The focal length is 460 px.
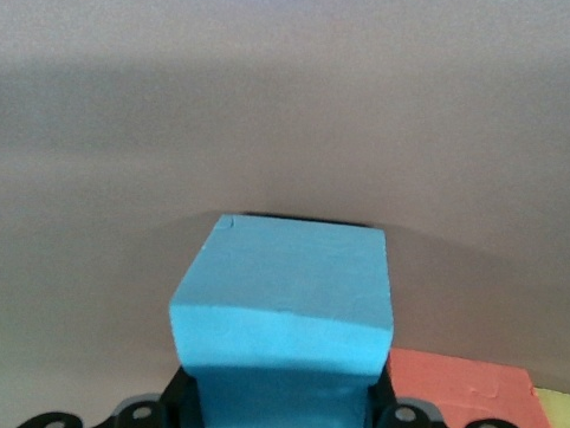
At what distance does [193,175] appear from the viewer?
0.181 m

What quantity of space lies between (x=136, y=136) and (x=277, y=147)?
0.054m

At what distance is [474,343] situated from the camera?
19.3cm

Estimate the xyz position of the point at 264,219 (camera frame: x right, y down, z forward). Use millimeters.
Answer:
(-8, 2, 175)

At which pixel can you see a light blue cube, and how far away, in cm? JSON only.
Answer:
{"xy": [282, 317], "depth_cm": 12.3}

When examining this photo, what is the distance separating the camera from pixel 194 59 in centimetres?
16.2

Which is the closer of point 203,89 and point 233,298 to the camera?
point 233,298

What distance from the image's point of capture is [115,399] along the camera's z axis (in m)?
0.241

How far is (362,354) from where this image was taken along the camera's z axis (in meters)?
0.123

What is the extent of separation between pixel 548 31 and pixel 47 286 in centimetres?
22.6

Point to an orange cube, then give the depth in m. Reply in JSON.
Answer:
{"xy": [465, 400], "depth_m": 0.176}

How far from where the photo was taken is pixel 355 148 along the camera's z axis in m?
0.166

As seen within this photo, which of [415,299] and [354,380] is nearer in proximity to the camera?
[354,380]

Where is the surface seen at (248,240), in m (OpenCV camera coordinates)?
(-0.012, 0.009, 0.157)

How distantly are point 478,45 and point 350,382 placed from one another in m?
0.113

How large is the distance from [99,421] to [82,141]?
0.511 ft

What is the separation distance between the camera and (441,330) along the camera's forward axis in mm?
193

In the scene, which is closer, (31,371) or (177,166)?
(177,166)

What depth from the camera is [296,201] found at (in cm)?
17.8
